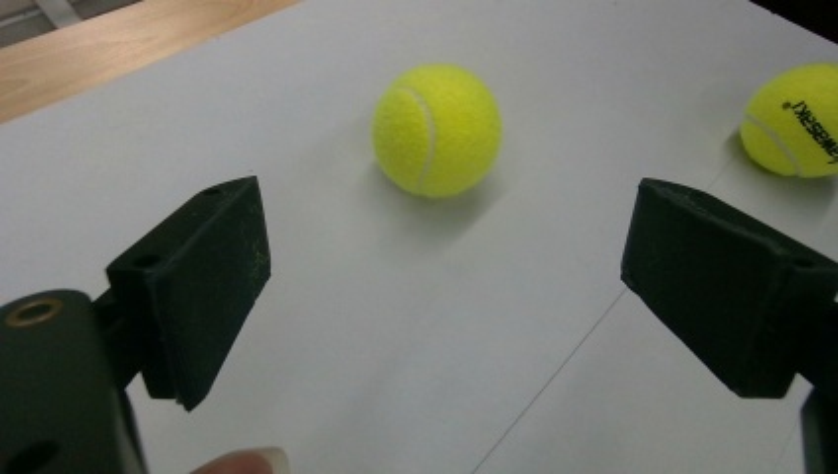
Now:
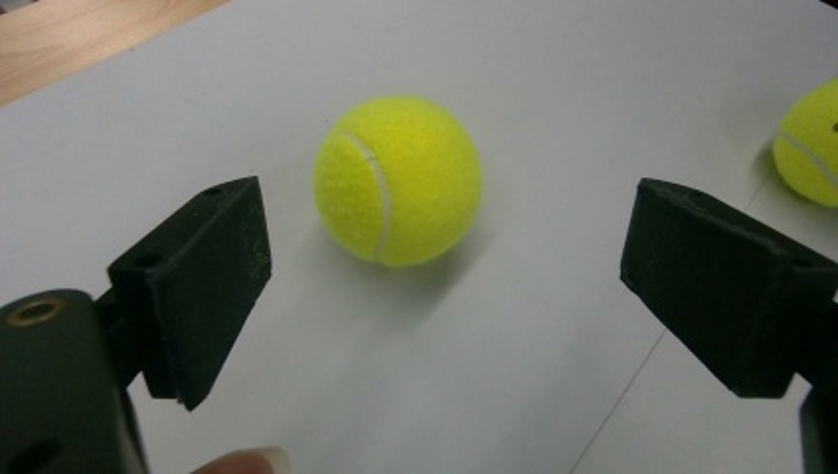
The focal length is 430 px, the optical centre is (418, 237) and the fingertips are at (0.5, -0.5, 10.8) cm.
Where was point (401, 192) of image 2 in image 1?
[442, 126]
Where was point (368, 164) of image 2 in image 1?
[419, 106]
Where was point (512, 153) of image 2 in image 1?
[524, 125]
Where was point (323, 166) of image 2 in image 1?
[382, 111]
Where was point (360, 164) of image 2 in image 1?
[413, 106]
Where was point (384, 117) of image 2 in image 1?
[431, 74]
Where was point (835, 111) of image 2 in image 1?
[784, 94]
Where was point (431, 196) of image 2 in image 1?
[465, 131]
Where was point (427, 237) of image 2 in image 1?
[460, 164]
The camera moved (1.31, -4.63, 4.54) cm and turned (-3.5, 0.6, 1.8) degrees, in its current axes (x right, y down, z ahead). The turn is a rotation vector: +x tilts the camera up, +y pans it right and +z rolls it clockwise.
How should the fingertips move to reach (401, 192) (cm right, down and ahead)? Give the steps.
In image 1: (442, 126)
Lens distortion: small
Without the rotation = (442, 126) rotated by (3.5, -0.6, -1.8) degrees = (434, 97)
Disparity in y = 97 - 192 = -95 px
Pixels from centre = 97 - 237 = -140 px
Depth = (focal length * move down - pixels from centre * move ahead) / disparity = (430 * (-4.63) - (-140) * 4.54) / (-95) = (-1990.9 - (-635.6)) / (-95) = -1355.3 / (-95) = 14.3 cm
Right of the camera = (x - centre x) * depth / focal length = (401 - 418) * 14.3 / 430 = -0.6 cm
Down from the camera = (y - centre y) * depth / focal length = (192 - 237) * 14.3 / 430 = -1.5 cm
From the fingertips = (right, down, depth) - fingertips = (-0.6, -1.5, 14.3) - (0.5, -0.5, 10.8) = (-1.1, -1.0, 3.5) cm
Between the fingers? no
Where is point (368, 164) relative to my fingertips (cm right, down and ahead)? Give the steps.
In image 1: (419, 106)
Lens distortion: small
Without the rotation = (419, 106) rotated by (3.5, -0.6, -1.8) degrees = (410, 77)
Disparity in y = 77 - 164 = -87 px
Pixels from centre = 77 - 237 = -160 px
Depth = (focal length * move down - pixels from centre * move ahead) / disparity = (430 * (-4.63) - (-160) * 4.54) / (-87) = (-1990.9 - (-726.4)) / (-87) = -1264.5 / (-87) = 14.5 cm
Right of the camera = (x - centre x) * depth / focal length = (368 - 418) * 14.5 / 430 = -1.7 cm
Down from the camera = (y - centre y) * depth / focal length = (164 - 237) * 14.5 / 430 = -2.5 cm
From the fingertips = (right, down, depth) - fingertips = (-1.7, -2.5, 14.5) - (0.5, -0.5, 10.8) = (-2.2, -2.0, 3.7) cm
Between the fingers? no
